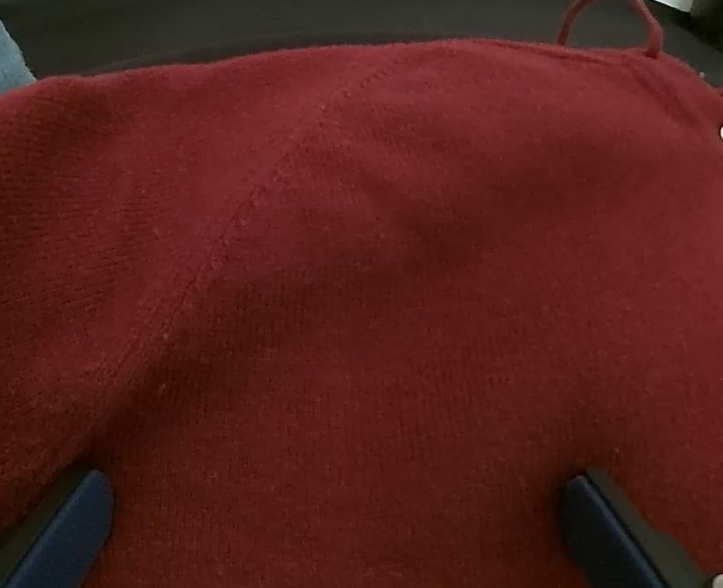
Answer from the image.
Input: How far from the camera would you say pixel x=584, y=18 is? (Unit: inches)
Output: Around 11.7 inches.
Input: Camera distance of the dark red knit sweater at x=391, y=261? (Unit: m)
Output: That's 0.117 metres.
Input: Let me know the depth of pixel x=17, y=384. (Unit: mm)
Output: Depth: 93 millimetres.
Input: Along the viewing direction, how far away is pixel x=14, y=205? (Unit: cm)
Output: About 10.3 centimetres from the camera.
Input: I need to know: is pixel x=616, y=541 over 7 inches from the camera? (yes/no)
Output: no
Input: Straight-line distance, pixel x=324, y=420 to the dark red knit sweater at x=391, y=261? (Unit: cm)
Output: Around 3.7 centimetres, point to point.
